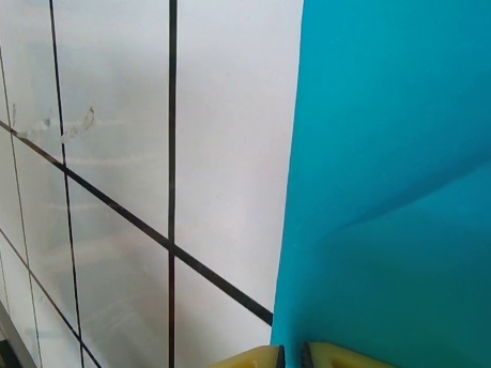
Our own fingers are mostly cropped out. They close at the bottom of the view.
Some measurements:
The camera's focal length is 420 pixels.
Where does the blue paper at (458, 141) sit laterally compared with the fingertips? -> Right by 2 centimeters
